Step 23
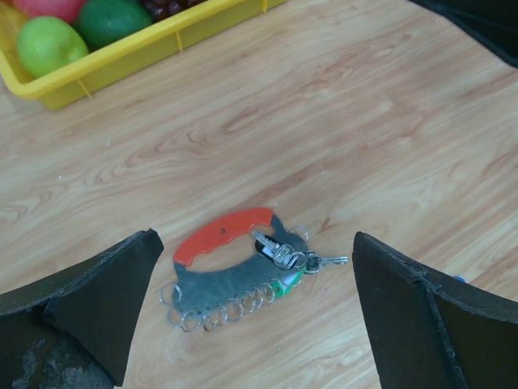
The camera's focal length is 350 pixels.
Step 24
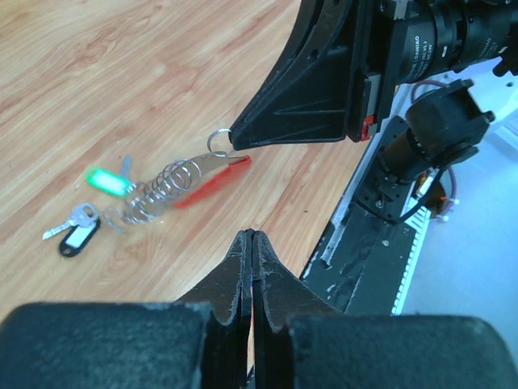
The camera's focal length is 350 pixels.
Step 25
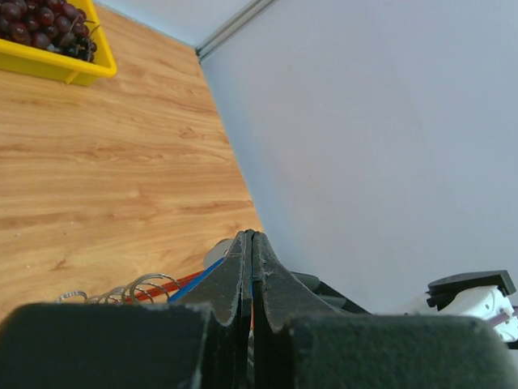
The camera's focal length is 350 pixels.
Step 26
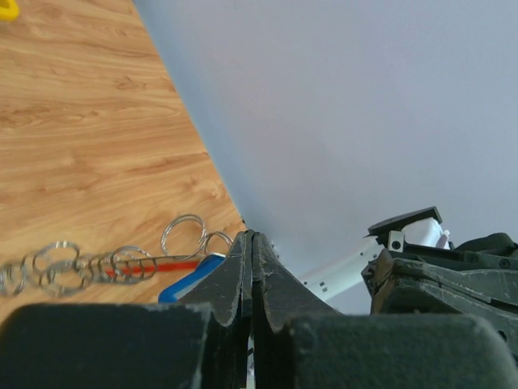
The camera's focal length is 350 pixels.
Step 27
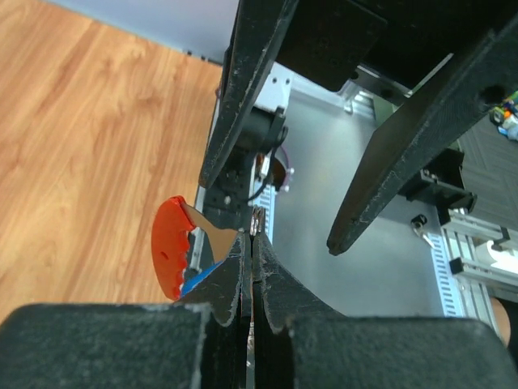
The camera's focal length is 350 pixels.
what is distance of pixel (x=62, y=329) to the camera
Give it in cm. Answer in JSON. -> {"estimate_cm": 3}
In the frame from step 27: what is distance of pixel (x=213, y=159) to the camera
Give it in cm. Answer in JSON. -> {"estimate_cm": 14}
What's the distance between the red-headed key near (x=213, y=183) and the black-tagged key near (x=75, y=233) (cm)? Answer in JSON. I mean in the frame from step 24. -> {"estimate_cm": 15}
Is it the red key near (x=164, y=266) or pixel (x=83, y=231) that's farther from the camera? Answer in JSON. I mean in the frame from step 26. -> {"estimate": "red key near (x=164, y=266)"}
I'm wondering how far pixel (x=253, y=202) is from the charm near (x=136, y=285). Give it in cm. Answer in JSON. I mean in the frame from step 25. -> {"estimate_cm": 50}
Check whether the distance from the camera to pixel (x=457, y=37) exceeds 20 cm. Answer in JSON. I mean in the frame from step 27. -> {"estimate": false}
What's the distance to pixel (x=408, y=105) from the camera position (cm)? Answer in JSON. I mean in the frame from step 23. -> {"estimate_cm": 45}
